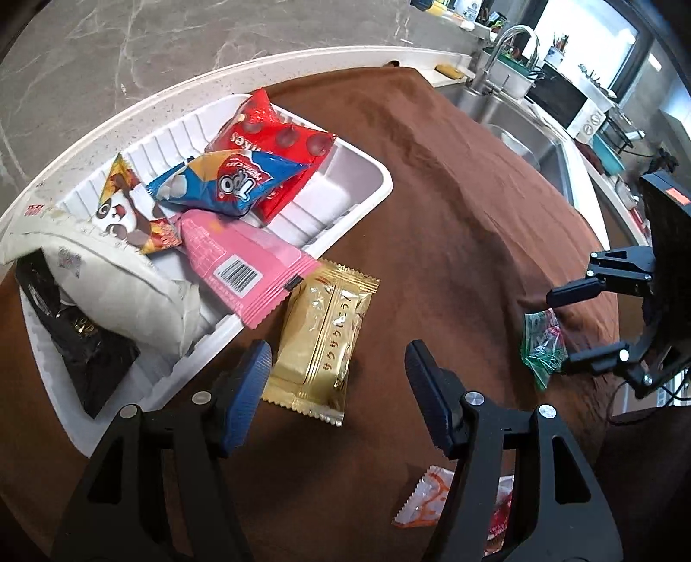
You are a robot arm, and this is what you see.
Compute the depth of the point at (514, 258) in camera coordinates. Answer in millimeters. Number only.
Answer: 218
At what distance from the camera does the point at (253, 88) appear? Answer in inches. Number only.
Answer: 9
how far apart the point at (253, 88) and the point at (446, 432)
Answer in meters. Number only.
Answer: 0.33
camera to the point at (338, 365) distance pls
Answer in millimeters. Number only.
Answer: 130
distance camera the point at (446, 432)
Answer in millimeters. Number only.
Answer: 66
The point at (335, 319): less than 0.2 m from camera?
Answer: yep
